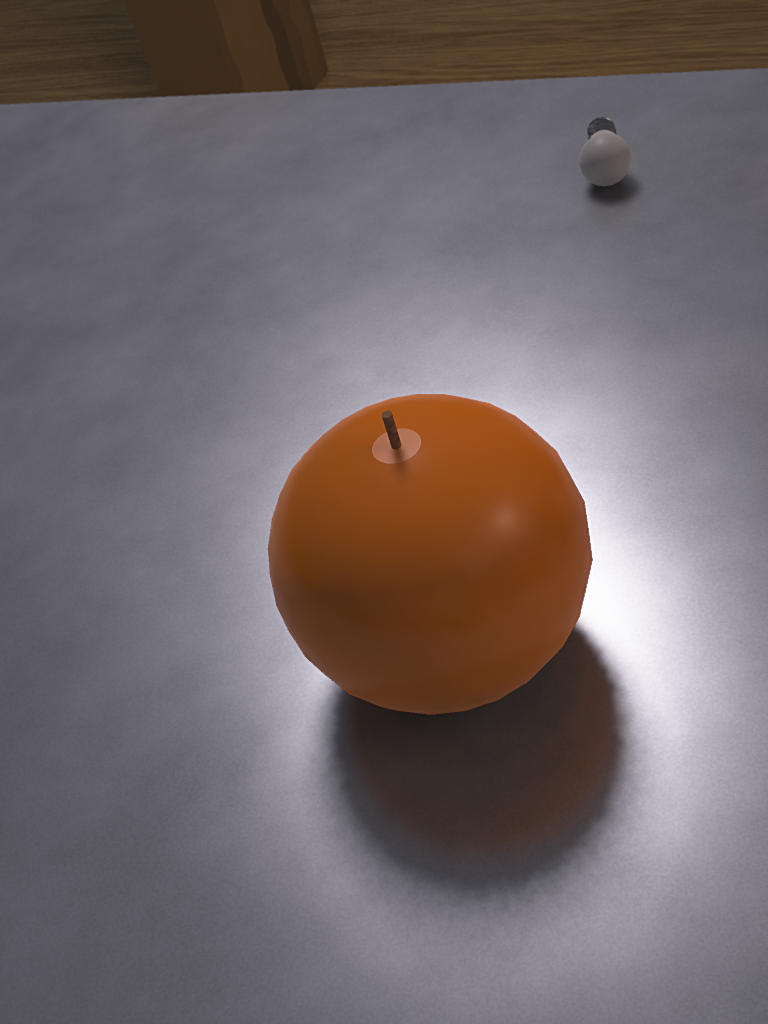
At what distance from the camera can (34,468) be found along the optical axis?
0.428m

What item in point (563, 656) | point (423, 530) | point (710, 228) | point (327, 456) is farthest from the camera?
point (710, 228)

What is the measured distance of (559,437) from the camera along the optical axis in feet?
1.223

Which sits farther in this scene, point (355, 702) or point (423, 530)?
point (355, 702)

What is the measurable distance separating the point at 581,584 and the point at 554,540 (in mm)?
18

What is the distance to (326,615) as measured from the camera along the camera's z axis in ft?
0.878

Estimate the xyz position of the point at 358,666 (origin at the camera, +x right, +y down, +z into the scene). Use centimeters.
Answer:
(-0.6, 3.7, 27.0)

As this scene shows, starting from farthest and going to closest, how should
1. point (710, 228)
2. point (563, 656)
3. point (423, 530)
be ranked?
1. point (710, 228)
2. point (563, 656)
3. point (423, 530)

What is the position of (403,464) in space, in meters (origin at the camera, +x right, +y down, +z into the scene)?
(0.005, -0.011, 0.266)

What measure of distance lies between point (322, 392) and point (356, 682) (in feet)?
0.546

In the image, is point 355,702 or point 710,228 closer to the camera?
point 355,702

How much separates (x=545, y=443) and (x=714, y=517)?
0.077m

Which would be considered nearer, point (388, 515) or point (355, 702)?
point (388, 515)

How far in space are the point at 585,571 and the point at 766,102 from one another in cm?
30.1

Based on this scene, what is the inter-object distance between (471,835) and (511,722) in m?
0.034

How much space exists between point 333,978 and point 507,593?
99 millimetres

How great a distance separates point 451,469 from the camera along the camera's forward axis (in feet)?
0.865

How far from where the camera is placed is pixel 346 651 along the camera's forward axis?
0.884 feet

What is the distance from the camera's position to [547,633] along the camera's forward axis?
27.3 centimetres

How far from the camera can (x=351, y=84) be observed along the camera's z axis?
7.670ft

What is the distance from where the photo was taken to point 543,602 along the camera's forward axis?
0.875 feet

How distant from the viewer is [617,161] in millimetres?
455

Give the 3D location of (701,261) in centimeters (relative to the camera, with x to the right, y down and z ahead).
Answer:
(11.8, -9.3, 42.0)
